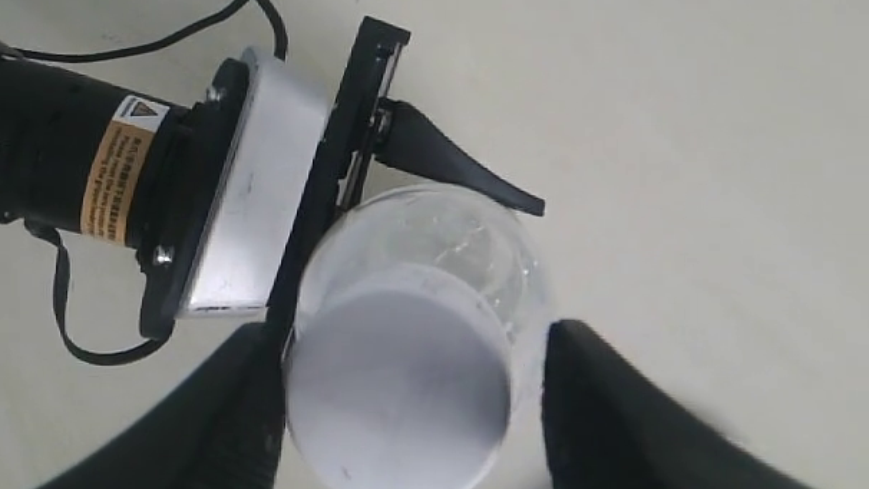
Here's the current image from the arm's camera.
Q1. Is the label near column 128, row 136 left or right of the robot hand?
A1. Left, no doubt.

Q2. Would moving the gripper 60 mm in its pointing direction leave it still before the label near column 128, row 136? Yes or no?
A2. Yes

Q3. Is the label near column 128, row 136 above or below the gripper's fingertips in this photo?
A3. In the photo, the label near column 128, row 136 is above the gripper's fingertips.

